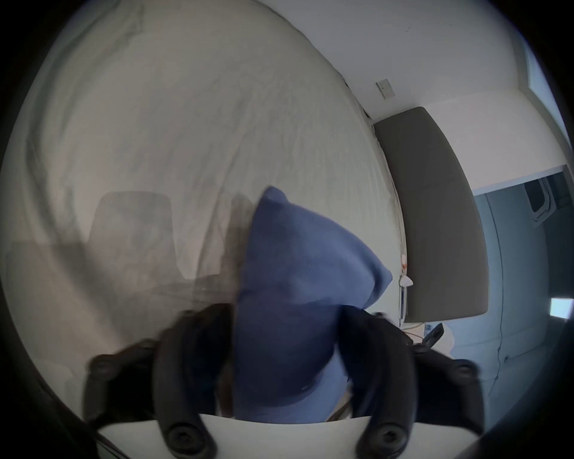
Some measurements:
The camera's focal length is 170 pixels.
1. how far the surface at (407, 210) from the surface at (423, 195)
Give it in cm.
14.2
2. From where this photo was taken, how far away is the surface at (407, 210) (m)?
0.842
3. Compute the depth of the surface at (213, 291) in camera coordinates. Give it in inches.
3.8
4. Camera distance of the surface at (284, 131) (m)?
0.178
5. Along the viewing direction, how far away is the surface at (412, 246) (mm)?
775
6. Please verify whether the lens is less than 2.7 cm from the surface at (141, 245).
No
